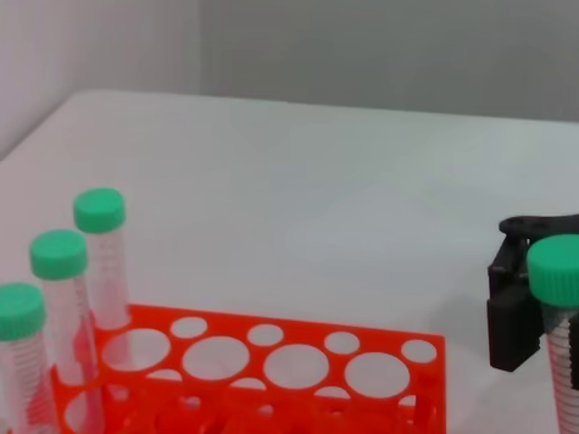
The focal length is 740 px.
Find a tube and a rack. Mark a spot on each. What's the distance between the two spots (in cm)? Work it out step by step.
Tube: pixel (572, 277), depth ~ 23.7 cm
Rack: pixel (251, 366), depth ~ 33.6 cm
Gap across the image ~ 13.2 cm
Depth gap = 33.6 - 23.7 = 9.9 cm
Distance = sqrt(gap across the image**2 + depth gap**2) = sqrt(13.2**2 + 9.9**2) = 16.5 cm
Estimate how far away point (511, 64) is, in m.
1.17
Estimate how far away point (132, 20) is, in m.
0.91
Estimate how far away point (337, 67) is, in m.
1.18
